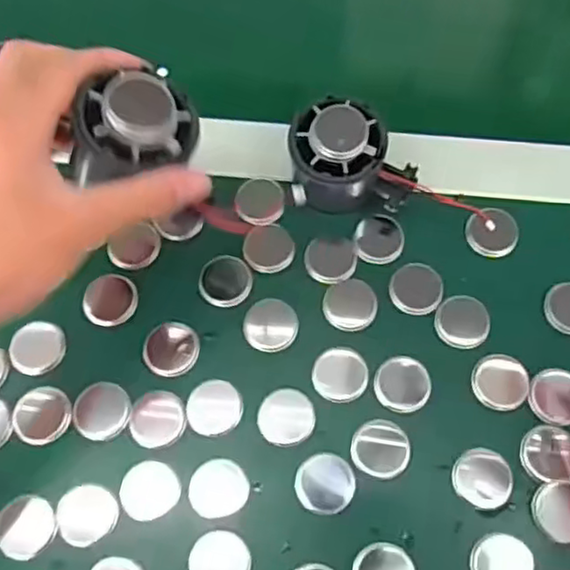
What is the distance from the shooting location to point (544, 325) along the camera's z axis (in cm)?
38.1

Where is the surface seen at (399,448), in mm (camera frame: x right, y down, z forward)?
(62, 88, 358)

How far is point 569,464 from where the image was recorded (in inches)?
13.79

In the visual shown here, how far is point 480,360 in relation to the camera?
373 millimetres

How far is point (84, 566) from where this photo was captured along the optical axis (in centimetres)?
34.3

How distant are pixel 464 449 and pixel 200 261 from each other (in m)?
0.18

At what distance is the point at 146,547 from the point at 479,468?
7.01 inches

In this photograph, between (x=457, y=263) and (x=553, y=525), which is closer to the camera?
(x=553, y=525)

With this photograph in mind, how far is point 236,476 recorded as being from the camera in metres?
0.35

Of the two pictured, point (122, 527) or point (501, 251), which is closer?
point (122, 527)

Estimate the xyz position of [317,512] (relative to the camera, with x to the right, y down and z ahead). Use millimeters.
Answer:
(17, 119, 348)

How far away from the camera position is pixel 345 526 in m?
0.35

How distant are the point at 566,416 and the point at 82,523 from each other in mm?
264

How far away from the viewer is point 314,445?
14.14 inches

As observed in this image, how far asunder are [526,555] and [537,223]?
18.9cm

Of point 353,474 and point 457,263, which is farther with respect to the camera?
point 457,263

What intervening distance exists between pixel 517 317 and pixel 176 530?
0.730 ft

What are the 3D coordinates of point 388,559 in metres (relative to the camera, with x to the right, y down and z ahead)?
(0.053, 0.139, 0.338)

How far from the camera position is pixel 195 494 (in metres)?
0.35

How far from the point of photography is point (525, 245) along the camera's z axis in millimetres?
397

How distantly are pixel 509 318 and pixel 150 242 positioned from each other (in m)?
0.22
